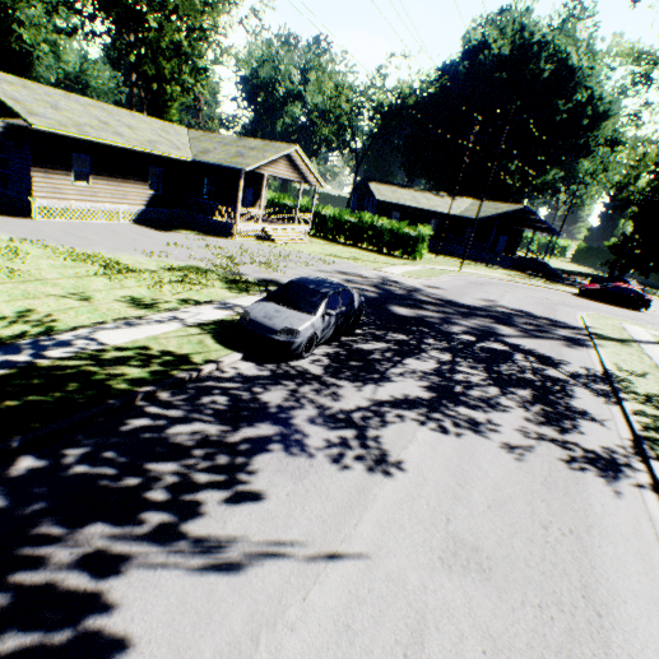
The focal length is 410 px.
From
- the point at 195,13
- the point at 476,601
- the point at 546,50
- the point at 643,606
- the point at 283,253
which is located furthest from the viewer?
the point at 546,50

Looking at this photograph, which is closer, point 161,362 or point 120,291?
point 161,362

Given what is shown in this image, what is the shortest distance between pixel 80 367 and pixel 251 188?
30529 millimetres

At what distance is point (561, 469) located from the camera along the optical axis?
26.2 feet

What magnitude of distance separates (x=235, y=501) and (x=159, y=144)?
87.3 feet

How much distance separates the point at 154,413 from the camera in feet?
22.6

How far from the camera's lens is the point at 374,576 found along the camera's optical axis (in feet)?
15.4

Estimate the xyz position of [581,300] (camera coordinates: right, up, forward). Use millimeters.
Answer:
(19595, 2181, 33168)

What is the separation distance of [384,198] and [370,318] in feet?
117

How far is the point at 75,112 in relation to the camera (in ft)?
74.4

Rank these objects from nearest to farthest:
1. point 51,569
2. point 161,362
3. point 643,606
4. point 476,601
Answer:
point 51,569, point 476,601, point 643,606, point 161,362

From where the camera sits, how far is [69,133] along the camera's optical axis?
780 inches

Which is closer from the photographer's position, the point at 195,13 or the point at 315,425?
the point at 315,425

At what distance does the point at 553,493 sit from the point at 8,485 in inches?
326

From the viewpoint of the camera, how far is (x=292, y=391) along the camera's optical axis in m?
8.69

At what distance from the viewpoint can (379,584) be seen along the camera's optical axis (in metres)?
4.61

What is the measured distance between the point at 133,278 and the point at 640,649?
50.3ft

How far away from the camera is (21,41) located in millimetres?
69316

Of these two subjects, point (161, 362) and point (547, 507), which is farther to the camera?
point (161, 362)

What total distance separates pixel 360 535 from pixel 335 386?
435 cm

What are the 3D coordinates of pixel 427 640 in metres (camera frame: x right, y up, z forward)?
(1.01, -3.23, 4.11)

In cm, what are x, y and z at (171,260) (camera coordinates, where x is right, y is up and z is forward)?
(-715, 306, 1817)

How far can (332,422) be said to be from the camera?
7825mm
